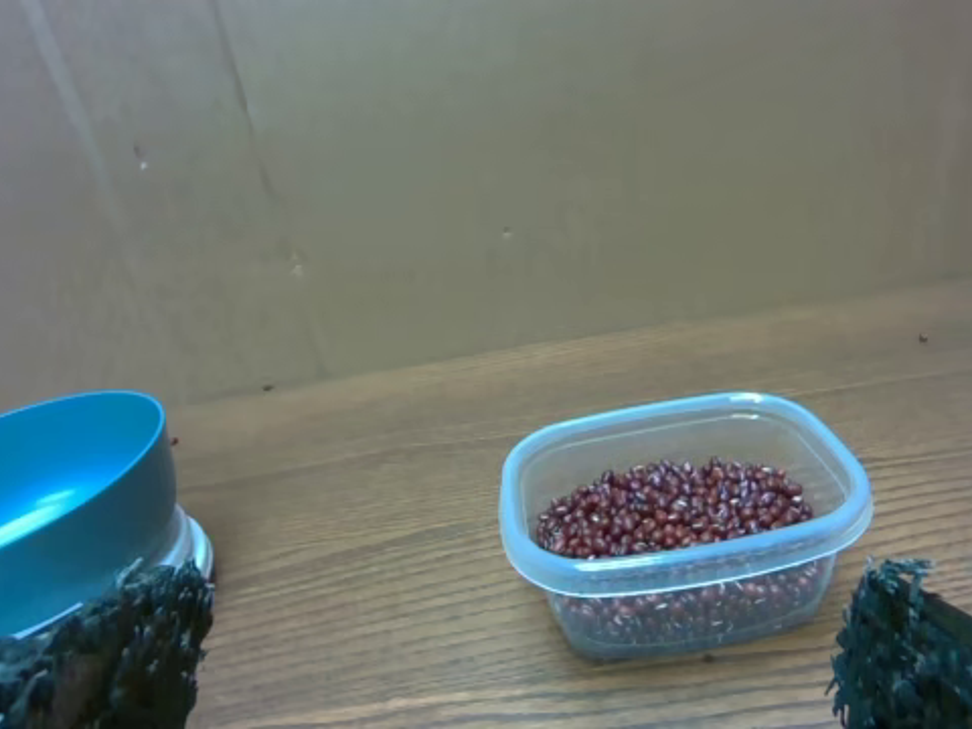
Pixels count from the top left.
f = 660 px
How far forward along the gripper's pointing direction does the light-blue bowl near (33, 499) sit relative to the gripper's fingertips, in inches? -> About 10.0 in, forward only.
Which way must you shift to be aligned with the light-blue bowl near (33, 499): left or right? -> I'd say left.
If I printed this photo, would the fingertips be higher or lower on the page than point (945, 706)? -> The fingertips are higher in the photo.
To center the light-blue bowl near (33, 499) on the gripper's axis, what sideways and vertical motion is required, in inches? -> The gripper should go 12.1 in left and 6.7 in down.
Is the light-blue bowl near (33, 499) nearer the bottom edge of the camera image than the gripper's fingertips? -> No.
